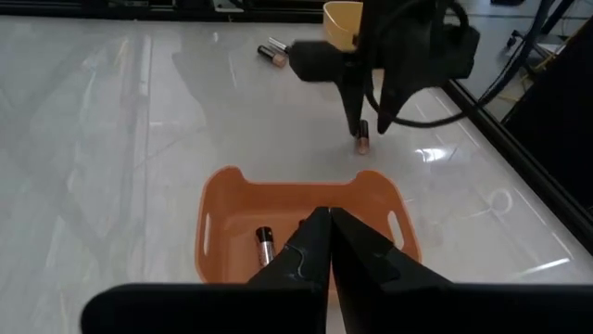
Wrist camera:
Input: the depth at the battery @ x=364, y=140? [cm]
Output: The image puts the battery @ x=364, y=140 at a depth of 35.6 cm.
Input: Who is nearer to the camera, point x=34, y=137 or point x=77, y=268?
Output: Measured from the camera, the closer of point x=34, y=137 and point x=77, y=268 is point x=77, y=268.
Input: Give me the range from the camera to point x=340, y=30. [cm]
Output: The camera is separated from point x=340, y=30 by 43.9 cm.
